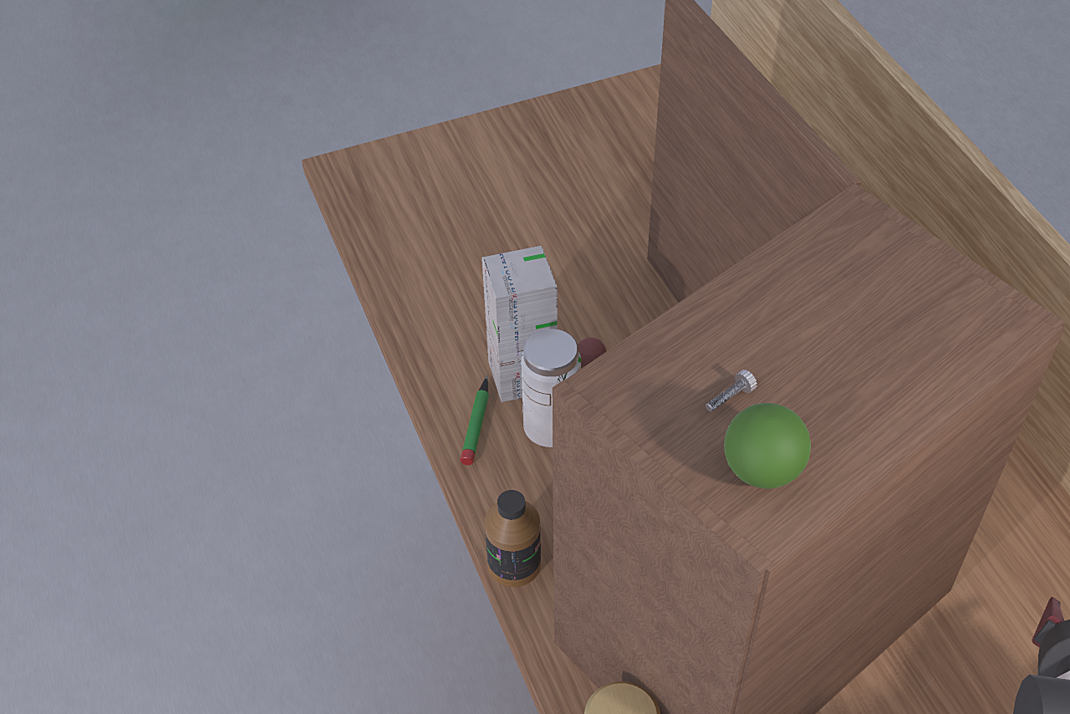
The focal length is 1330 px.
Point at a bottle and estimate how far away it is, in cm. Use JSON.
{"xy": [512, 540], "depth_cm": 143.3}
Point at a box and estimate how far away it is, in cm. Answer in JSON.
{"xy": [516, 311], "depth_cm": 155.4}
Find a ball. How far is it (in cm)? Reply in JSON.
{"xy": [590, 349], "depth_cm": 168.0}
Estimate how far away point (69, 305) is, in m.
2.816
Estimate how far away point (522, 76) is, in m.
3.298
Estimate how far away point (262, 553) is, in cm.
240.9
